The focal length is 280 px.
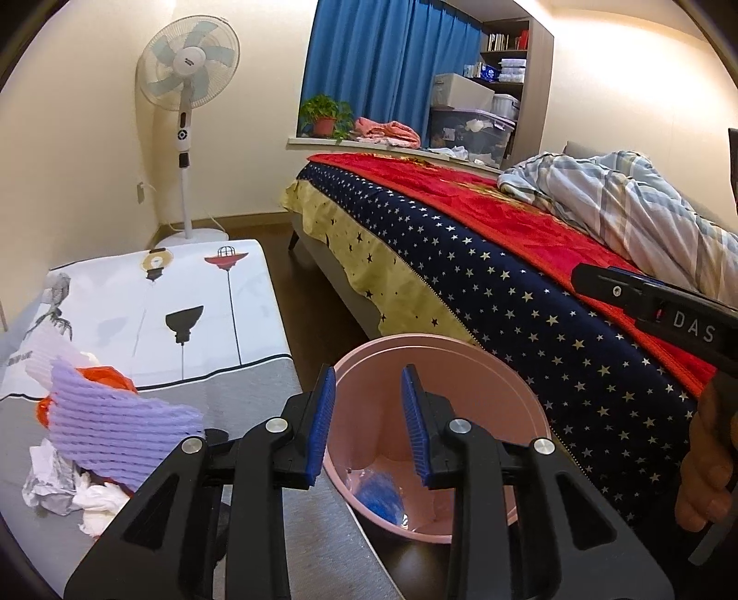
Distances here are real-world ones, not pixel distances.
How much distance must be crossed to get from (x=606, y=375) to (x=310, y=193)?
2.926 ft

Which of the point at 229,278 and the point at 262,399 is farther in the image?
the point at 229,278

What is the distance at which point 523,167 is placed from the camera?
935mm

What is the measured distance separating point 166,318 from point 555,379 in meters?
0.471

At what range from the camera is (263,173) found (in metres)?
1.335

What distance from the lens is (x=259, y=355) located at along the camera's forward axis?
0.276 m

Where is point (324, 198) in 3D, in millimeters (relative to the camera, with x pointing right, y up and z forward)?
(-127, 294, 767)

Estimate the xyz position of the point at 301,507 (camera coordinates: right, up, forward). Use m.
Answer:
(-0.048, -0.146, 0.159)

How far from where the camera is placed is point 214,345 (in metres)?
0.277

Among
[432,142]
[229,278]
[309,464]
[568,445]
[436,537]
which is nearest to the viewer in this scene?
[309,464]

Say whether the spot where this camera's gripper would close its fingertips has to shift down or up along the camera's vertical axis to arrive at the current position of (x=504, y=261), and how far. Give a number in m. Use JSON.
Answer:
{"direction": "up", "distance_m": 0.083}

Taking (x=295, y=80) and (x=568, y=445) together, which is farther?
(x=295, y=80)

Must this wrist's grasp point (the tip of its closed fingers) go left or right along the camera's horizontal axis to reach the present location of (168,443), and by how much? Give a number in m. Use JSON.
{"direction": "left", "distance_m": 0.135}

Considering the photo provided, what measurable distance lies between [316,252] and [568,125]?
103.97 inches

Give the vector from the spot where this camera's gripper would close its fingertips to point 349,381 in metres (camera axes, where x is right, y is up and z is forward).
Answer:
(-0.021, -0.053, 0.176)

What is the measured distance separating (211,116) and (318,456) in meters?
1.537

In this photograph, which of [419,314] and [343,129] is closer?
[419,314]

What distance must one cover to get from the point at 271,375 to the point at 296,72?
5.009 feet

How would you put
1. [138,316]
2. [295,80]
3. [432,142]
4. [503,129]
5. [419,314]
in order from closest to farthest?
[138,316]
[419,314]
[295,80]
[503,129]
[432,142]

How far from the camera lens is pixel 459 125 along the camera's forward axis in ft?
6.261

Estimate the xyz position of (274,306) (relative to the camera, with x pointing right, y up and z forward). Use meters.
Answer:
(-0.120, -0.006, 0.346)

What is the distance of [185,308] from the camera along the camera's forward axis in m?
0.319

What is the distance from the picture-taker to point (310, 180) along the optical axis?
0.904 metres

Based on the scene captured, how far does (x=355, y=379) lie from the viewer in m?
0.316

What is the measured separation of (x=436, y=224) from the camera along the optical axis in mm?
409

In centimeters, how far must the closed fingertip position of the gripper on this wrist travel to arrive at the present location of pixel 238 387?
17.0

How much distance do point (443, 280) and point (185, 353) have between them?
344 mm
